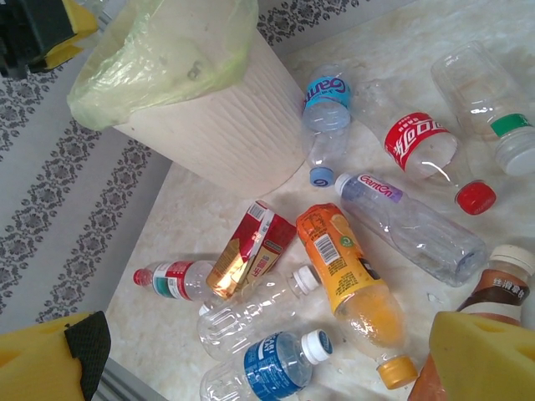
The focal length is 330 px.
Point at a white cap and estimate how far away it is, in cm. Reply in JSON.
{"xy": [316, 346], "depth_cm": 33.4}
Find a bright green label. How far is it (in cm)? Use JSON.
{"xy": [513, 121], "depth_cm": 30.7}
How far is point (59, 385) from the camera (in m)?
0.074
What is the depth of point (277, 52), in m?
0.728
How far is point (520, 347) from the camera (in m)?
0.070
